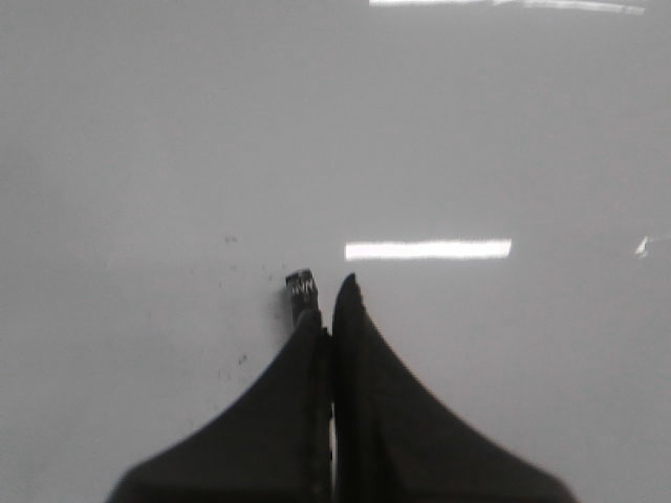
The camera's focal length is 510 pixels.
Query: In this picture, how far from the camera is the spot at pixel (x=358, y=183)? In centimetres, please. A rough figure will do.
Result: 40 cm
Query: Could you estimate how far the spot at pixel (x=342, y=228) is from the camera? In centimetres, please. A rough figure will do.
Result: 40 cm
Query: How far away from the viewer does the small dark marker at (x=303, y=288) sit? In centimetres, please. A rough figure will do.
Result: 36 cm
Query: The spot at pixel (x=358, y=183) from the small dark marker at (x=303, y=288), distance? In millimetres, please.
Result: 95 mm
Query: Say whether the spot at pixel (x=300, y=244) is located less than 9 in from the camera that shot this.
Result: nope
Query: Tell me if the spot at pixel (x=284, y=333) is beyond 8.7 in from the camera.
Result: yep
